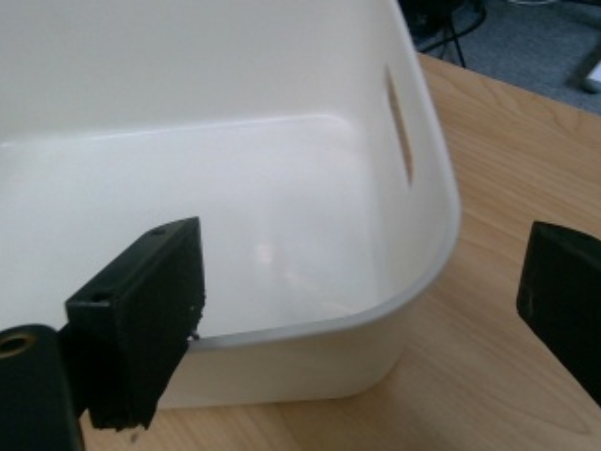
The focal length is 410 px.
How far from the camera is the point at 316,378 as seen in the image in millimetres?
127

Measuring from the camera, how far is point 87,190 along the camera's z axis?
252 millimetres

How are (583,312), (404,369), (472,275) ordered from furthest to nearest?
(472,275), (404,369), (583,312)

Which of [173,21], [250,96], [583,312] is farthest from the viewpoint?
[250,96]

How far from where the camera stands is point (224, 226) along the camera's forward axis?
0.741 feet

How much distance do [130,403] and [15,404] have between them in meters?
0.019

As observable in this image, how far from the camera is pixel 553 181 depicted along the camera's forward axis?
22.1 cm

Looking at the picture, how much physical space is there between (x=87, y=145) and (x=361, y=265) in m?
0.199

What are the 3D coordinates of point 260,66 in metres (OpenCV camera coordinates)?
(-0.024, -0.096, 0.247)

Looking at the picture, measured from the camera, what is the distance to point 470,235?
0.206 meters

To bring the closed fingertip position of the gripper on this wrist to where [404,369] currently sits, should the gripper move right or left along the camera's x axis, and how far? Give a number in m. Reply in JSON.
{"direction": "right", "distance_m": 0.030}

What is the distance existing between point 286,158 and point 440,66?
0.474 feet

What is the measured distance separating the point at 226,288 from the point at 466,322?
0.114m

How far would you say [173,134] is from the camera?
272 millimetres

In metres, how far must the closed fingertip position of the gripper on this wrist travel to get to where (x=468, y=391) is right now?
0.095

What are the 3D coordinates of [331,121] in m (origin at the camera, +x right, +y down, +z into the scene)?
(0.020, -0.067, 0.262)

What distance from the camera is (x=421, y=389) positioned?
164mm

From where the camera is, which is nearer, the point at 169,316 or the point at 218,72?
the point at 169,316

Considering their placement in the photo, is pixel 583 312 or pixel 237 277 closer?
pixel 583 312

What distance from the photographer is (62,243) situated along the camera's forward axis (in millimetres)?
231

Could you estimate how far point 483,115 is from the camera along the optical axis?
0.259m

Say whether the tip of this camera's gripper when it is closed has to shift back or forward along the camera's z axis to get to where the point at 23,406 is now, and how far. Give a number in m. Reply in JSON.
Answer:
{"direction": "back", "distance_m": 0.062}

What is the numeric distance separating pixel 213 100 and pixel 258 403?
0.186 m

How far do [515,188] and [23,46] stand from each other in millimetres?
292

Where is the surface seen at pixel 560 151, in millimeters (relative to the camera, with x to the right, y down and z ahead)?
(155, -44, 234)

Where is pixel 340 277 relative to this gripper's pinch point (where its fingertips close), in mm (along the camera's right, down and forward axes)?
(6, 19, 87)

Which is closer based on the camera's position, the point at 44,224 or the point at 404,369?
the point at 404,369
